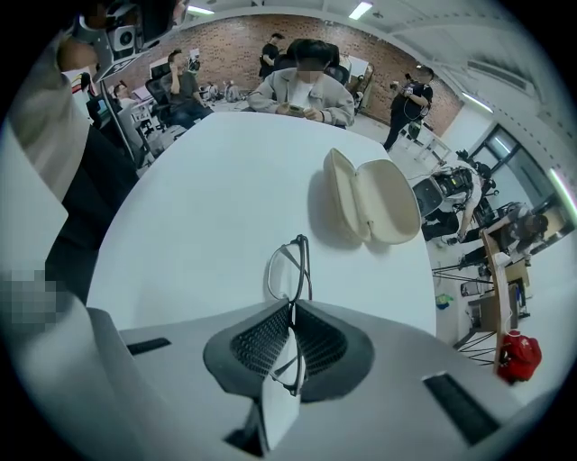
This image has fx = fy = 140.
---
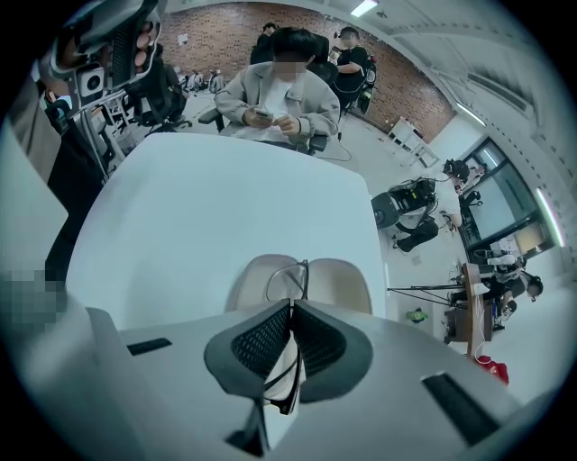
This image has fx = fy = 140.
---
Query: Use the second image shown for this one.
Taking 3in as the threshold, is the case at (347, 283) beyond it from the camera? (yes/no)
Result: yes
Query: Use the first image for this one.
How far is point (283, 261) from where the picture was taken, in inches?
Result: 6.5
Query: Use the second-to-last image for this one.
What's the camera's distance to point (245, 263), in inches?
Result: 6.1
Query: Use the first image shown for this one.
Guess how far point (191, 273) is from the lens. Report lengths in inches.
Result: 5.5
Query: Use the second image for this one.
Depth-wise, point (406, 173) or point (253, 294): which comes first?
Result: point (253, 294)
